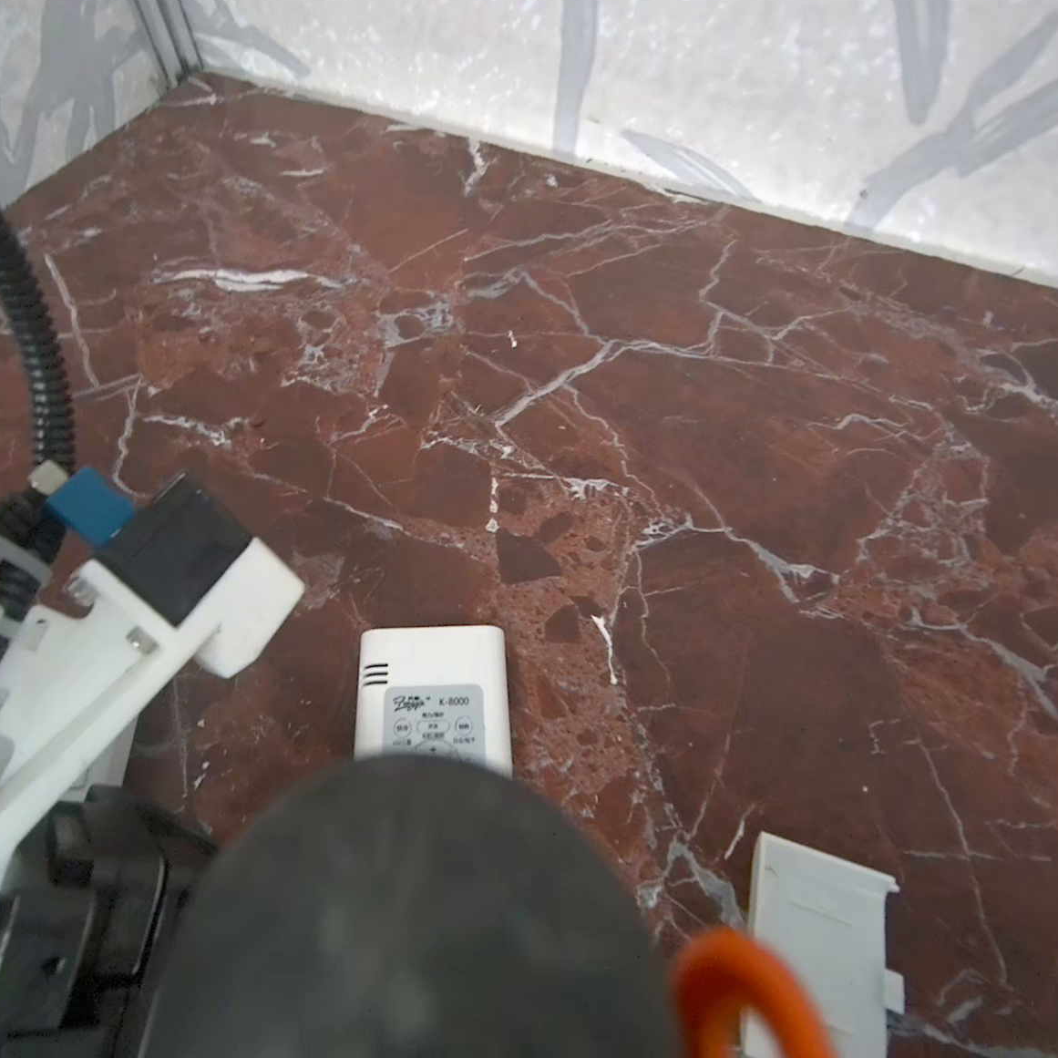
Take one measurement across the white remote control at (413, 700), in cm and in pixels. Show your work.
Physical size ≈ 5.4 cm
Edge pixels: (357, 700), (507, 700)
Size in pixels = 507 - 357 = 150 px
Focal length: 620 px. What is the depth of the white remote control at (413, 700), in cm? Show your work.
Depth = focal length · physical size / size in pixels = 620 · 5.4 / 150 = 22.3 cm
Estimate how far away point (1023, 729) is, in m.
0.216
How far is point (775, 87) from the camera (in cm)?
36.4
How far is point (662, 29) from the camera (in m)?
0.374
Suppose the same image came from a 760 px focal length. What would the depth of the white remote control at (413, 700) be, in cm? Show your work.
Depth = focal length · physical size / size in pixels = 760 · 5.4 / 150 = 27.4 cm
